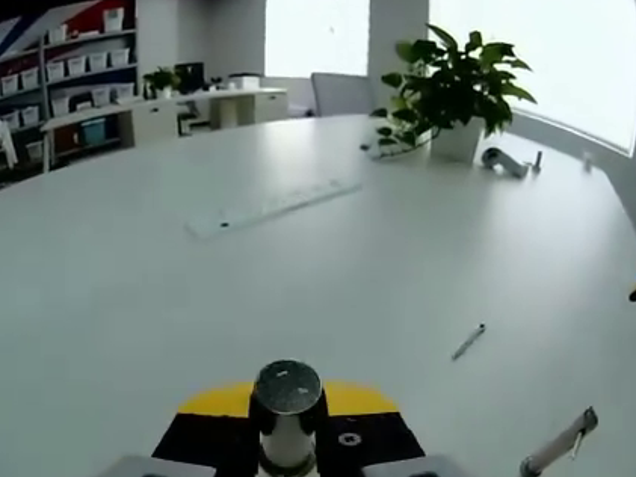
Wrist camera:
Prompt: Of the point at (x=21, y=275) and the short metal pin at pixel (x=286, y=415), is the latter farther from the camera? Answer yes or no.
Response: No

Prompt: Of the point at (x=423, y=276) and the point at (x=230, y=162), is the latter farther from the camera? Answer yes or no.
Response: Yes

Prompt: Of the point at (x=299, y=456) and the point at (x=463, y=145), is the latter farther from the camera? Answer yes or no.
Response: Yes

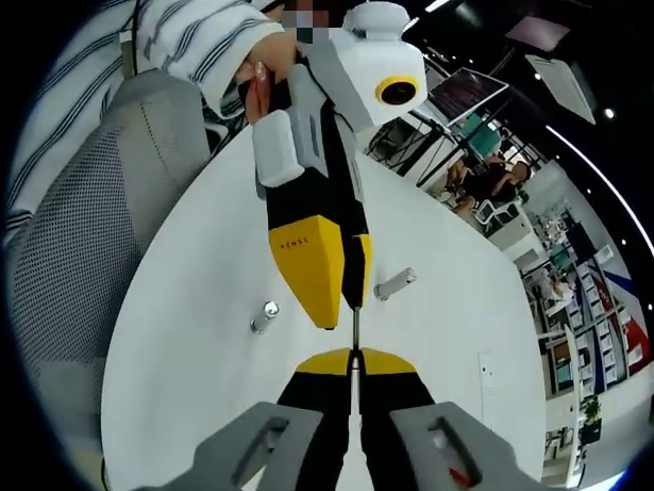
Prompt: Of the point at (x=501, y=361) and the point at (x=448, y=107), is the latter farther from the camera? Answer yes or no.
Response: Yes

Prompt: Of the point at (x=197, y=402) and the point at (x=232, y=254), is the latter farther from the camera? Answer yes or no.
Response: Yes

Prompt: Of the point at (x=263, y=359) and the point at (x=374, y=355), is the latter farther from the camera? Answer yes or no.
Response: No

